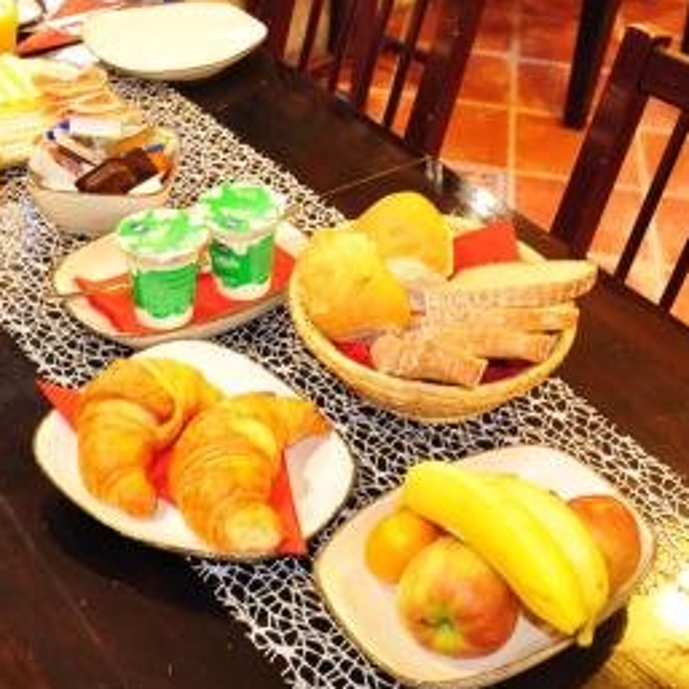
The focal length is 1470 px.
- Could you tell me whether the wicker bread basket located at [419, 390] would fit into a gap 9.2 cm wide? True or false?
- false
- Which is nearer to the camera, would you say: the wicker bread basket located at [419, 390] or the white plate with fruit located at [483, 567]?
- the white plate with fruit
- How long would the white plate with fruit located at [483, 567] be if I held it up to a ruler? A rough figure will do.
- 23 cm
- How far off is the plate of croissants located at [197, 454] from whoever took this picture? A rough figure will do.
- 110 cm
